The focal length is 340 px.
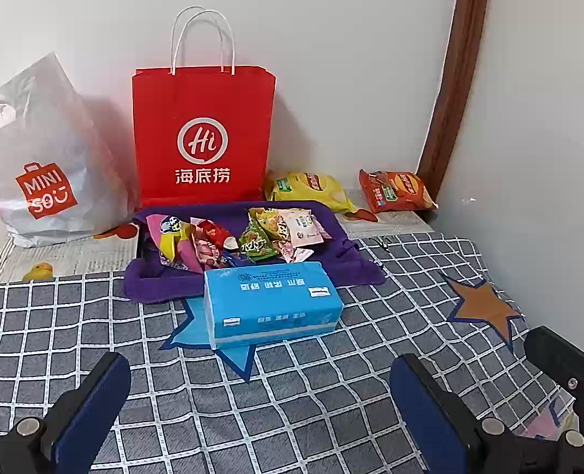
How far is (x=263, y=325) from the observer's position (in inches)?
14.44

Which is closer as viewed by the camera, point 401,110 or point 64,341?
point 64,341

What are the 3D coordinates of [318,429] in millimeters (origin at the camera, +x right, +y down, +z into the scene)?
(30, 189, 294)

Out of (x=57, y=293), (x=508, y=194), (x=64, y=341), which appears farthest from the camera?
(x=508, y=194)

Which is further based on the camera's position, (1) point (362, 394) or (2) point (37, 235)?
(2) point (37, 235)

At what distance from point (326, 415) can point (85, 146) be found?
0.491 metres

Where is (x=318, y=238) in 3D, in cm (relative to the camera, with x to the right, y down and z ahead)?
(4.0, 0.2, 50.8)

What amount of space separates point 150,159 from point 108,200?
3.97 inches

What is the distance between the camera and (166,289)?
405 mm

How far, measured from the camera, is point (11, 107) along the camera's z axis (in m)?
0.312

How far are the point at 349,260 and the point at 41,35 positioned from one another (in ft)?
2.191

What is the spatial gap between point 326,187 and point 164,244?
1.250 feet

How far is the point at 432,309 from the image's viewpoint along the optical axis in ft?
1.575

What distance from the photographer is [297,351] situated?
15.24 inches

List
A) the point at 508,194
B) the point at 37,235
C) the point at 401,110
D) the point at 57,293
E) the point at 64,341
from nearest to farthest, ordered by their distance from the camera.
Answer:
the point at 64,341 < the point at 57,293 < the point at 37,235 < the point at 508,194 < the point at 401,110

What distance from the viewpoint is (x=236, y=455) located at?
26.2 centimetres

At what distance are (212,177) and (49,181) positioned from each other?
28.1 cm

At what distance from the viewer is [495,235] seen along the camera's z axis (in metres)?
0.664

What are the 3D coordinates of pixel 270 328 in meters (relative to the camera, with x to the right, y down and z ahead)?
(-0.024, 0.105, 0.375)

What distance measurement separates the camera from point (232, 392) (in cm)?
32.7

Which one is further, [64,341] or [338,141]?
[338,141]

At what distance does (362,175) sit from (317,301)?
1.586ft

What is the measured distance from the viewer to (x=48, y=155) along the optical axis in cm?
39.4
